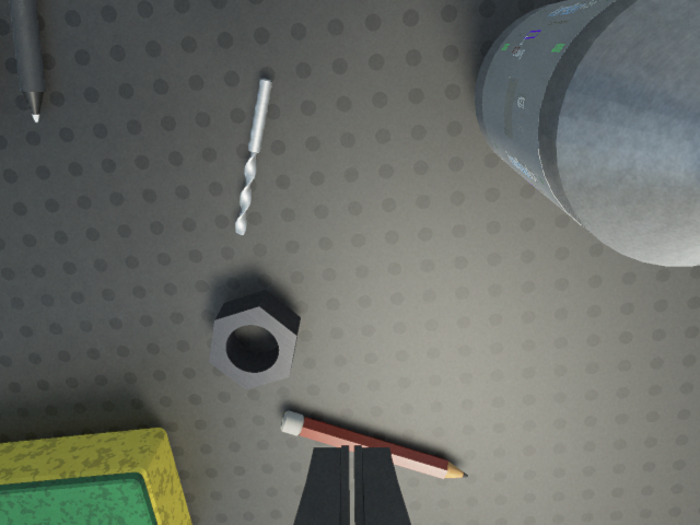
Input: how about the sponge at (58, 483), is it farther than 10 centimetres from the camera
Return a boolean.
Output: True
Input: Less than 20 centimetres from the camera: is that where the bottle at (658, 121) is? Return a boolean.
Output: True
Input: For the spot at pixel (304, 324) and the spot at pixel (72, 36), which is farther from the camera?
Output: The spot at pixel (304, 324)
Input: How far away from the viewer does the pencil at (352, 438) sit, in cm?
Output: 25.8 centimetres
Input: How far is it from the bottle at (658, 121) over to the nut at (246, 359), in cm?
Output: 18.1 centimetres
